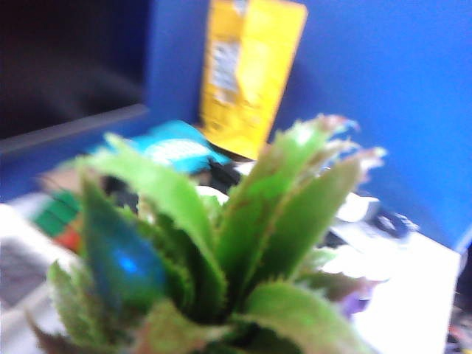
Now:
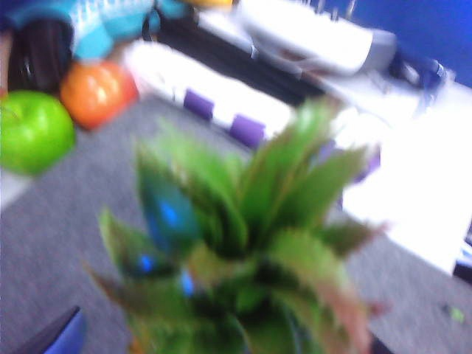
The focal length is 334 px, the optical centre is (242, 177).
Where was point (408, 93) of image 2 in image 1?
[387, 238]
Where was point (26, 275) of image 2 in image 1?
out of view
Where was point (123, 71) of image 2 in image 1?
hidden
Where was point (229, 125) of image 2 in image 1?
hidden
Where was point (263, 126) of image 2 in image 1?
hidden
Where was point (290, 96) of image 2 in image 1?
hidden
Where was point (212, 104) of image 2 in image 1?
hidden
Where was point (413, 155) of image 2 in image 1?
[396, 289]
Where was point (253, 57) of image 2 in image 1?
hidden
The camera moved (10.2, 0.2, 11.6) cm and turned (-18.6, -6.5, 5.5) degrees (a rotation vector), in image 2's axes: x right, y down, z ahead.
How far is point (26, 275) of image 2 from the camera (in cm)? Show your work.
In image 1: out of view, so can't triangulate
Depth by eye ~ 24.6 cm
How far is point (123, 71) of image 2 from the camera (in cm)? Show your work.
In image 1: hidden, so can't triangulate
Depth by eye ~ 34.6 cm
